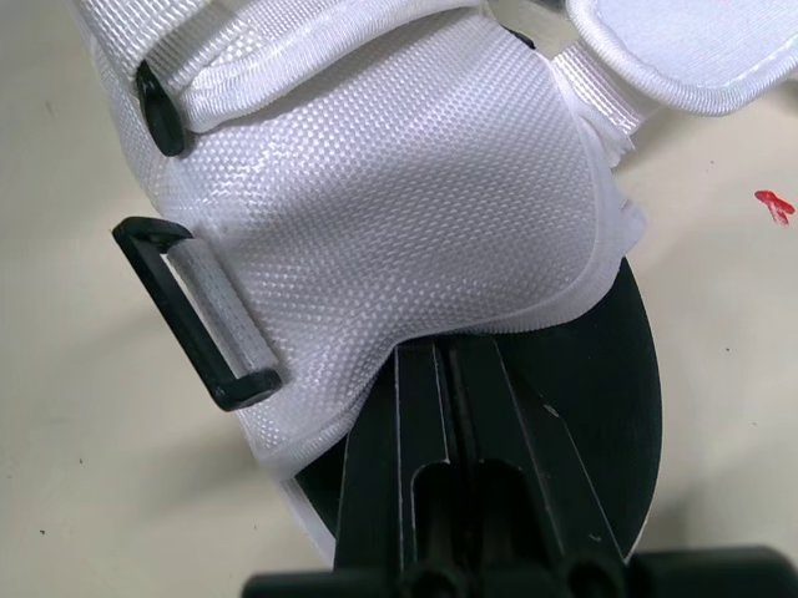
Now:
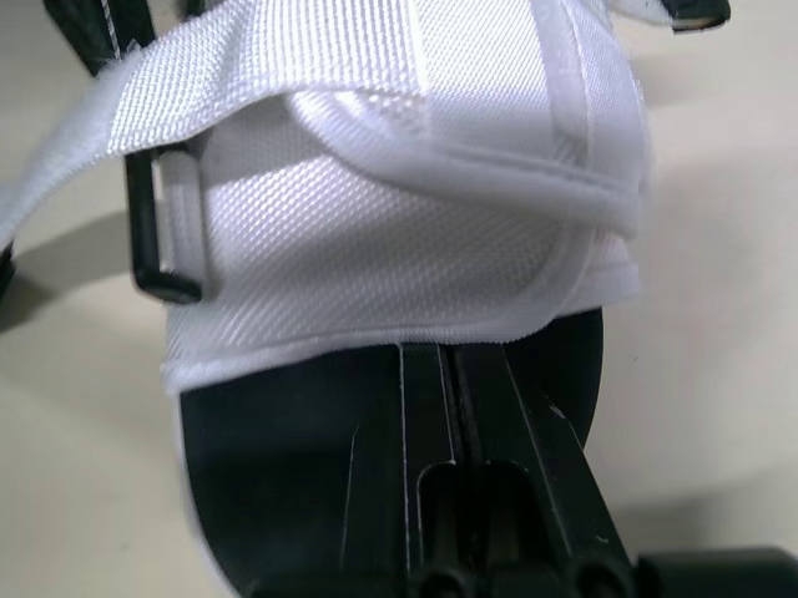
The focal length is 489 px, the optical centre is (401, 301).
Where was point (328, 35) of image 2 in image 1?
out of view
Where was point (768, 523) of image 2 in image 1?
[691, 323]
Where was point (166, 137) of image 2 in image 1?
moved
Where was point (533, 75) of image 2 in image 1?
out of view
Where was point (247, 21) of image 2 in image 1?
out of view
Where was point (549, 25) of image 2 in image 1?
out of view
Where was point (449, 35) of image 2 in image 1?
out of view
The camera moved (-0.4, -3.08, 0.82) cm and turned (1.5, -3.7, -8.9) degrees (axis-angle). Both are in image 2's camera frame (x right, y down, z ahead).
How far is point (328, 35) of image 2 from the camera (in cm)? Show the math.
In image 1: out of view, so can't triangulate
Estimated depth: about 7.1 cm
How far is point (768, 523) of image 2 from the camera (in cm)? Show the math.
In image 1: (691, 323)
Lens distortion: small
Corrected for the turn = (691, 323) rotated by (-1.5, 3.7, 8.9) degrees = (728, 386)
Shift in y = 386 - 523 = -137 px
Pixels from centre = 386 - 301 = 85 px
Depth = (focal length * move down - pixels from centre * move ahead) / shift = (489 * (-3.08) - 85 * 0.82) / (-137) = (-1506.12 - 69.7) / (-137) = -1575.82 / (-137) = 11.5 cm
